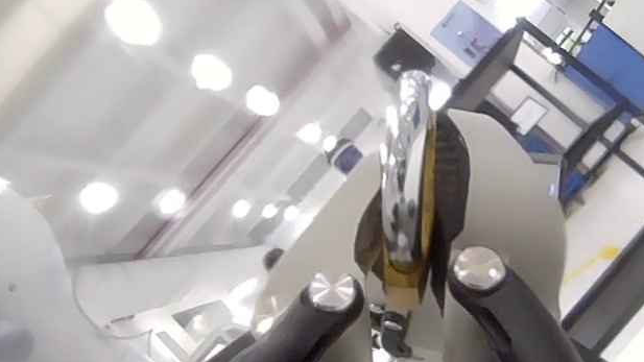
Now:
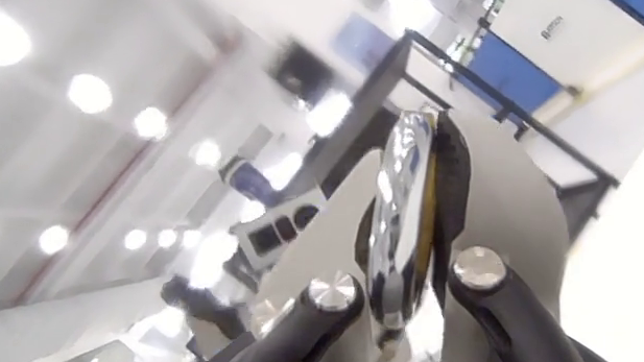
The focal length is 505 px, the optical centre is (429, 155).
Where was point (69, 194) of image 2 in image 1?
[187, 163]
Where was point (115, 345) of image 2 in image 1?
[217, 305]
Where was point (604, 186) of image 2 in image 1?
out of view
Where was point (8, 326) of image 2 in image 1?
[129, 276]
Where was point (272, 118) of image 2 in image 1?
[373, 103]
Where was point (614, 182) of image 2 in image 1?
out of view
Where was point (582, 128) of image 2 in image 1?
out of view
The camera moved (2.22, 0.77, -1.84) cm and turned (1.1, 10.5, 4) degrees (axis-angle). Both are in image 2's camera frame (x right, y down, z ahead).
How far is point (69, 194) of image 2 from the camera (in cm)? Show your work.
Match in image 1: (187, 163)
Lens distortion: too large to triangulate
Depth ≈ 424.3 cm
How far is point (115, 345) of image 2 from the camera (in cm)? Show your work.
Match in image 1: (217, 305)
Lens distortion: too large to triangulate
Depth ≈ 506.5 cm
